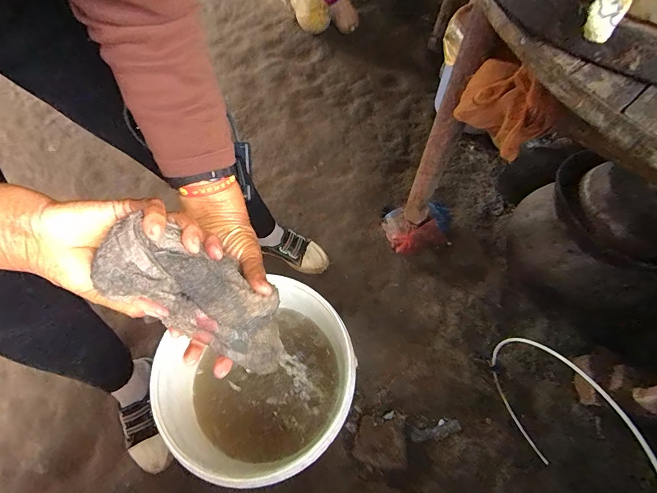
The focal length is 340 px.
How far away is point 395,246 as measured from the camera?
95.2 cm

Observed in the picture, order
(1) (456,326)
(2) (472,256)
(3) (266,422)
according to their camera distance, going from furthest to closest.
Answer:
(2) (472,256), (1) (456,326), (3) (266,422)

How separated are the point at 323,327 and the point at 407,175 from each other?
668 mm

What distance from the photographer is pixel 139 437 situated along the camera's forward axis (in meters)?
0.696

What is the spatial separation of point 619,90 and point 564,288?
0.600m

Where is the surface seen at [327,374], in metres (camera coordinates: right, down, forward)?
(-0.003, 0.227, 0.597)

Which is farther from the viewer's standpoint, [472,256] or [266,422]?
[472,256]

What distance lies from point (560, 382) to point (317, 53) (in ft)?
4.565

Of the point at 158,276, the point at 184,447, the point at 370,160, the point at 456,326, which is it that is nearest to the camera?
the point at 158,276

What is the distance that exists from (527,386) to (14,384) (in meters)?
1.193

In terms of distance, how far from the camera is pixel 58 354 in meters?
0.565

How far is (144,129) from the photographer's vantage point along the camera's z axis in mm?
330

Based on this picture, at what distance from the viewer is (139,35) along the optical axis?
0.285 meters

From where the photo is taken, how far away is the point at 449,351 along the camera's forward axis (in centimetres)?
82.2

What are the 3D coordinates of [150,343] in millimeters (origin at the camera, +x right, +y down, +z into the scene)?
(-426, 232, 804)

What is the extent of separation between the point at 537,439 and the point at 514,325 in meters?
0.249

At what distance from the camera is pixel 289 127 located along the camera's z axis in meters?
1.207

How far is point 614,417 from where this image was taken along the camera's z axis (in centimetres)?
74.4

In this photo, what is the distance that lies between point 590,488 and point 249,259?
33.98 inches

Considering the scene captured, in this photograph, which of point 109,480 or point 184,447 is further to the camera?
point 109,480

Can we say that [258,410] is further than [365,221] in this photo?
No

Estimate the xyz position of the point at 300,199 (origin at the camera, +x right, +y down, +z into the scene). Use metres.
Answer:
(-0.089, -0.148, 1.056)

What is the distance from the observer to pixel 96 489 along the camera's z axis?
69.5cm
